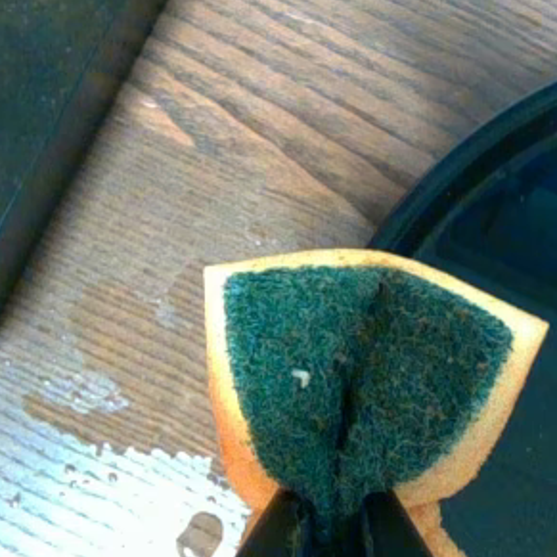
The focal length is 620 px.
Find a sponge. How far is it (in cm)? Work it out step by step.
Position in the image: (372, 358)
Endpoints: (215, 409), (490, 450)
Apparent span = √((490 − 215)² + (450 − 409)²) = 278 px
Physical span ≈ 4.3 cm
Depth = focal length × physical span / apparent span = 620 × 4.3 / 278 = 9.6 cm
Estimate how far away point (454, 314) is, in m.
0.100
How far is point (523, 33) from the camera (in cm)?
25.6
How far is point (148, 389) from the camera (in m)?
0.226
